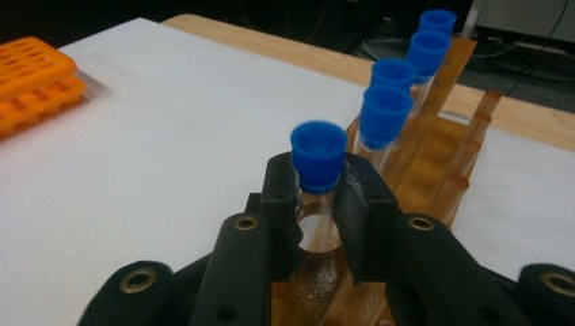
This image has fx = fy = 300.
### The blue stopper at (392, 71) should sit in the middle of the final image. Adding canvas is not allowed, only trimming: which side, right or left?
Left

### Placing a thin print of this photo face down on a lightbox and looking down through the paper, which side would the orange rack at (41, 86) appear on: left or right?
Right

